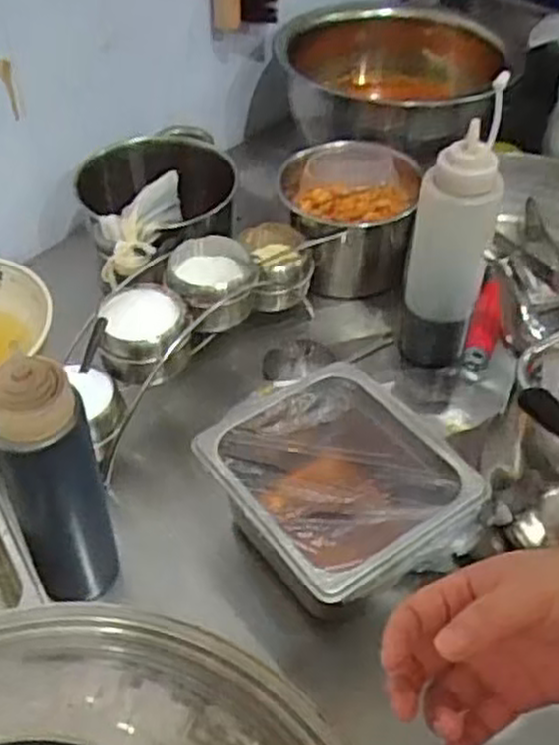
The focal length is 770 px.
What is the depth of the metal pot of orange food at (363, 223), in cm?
86.2
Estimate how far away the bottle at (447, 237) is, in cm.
70.6
